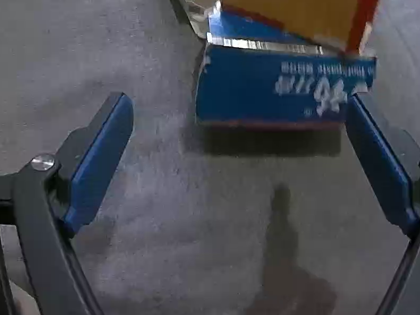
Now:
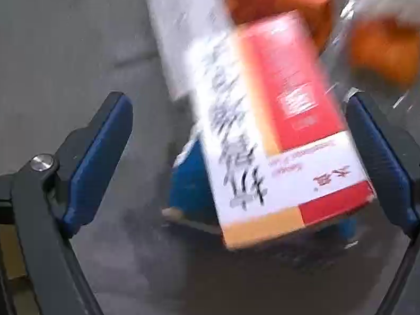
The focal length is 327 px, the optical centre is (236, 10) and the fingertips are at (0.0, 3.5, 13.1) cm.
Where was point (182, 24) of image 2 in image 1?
out of view
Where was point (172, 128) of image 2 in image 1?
[174, 40]
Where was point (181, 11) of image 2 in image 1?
out of view
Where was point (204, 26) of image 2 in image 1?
out of view
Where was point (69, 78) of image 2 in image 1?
[48, 4]
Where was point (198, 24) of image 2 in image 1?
out of view
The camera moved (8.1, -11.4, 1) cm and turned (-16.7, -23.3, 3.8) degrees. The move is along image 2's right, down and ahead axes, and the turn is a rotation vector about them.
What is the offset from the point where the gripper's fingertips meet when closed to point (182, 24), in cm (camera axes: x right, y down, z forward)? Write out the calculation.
In image 1: out of view, so can't triangulate
Depth by eye ≈ 18.6 cm
Right of the camera = (x - centre x) × depth / focal length = (182 - 236) × 18.6 / 327 = -3.1 cm
Down from the camera = (y - centre y) × depth / focal length = (24 - 10) × 18.6 / 327 = 0.8 cm
Offset = (right, down, depth) - fingertips = (-3.1, 0.8, 18.6) - (0.0, 3.5, 13.1) = (-3.1, -2.7, 5.5) cm
Between the fingers? no
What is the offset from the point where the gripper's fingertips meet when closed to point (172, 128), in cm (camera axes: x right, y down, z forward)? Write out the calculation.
In image 1: (174, 40)
Lens distortion: small
Corrected for the turn = (174, 40) rotated by (16.7, 23.3, -3.8) degrees = (309, -58)
Parallax in y = -58 - 128 = -186 px
Pixels from centre = -58 - 10 = -68 px
Depth = (focal length × move down - pixels from centre × move ahead) / parallax = (327 × (-11.4) - (-68) × 1) / (-186) = (-3727.8 - (-68)) / (-186) = -3659.8 / (-186) = 19.7 cm
Right of the camera ≈ -4.2 cm
Down from the camera ≈ 7.5 cm
Offset = (right, down, depth) - fingertips = (-4.2, 7.5, 19.7) - (0.0, 3.5, 13.1) = (-4.2, 4.0, 6.6) cm
Between the fingers? no
